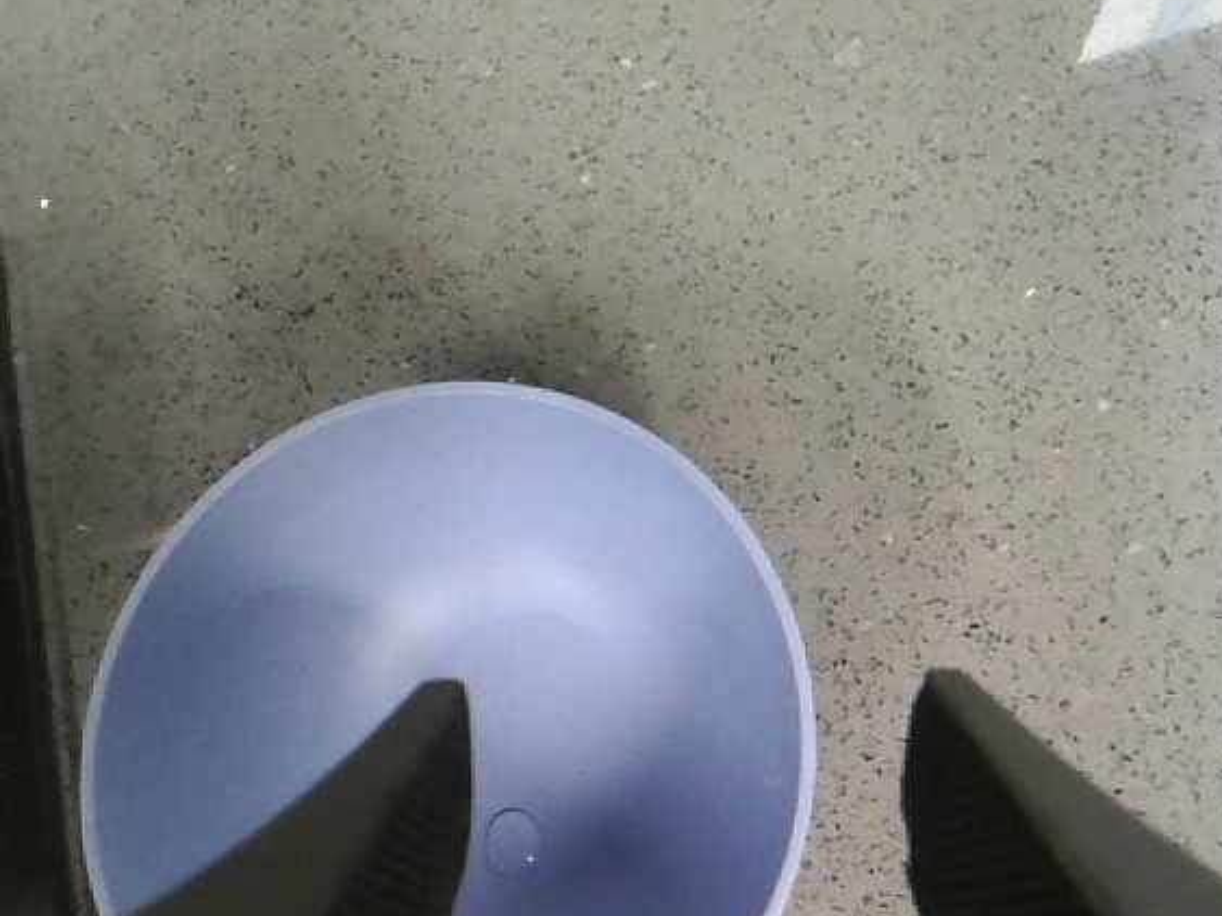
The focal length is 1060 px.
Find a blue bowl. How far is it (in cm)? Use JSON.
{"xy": [504, 539], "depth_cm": 28.6}
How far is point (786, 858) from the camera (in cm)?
21.9
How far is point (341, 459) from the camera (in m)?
0.243
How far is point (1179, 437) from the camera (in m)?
0.297
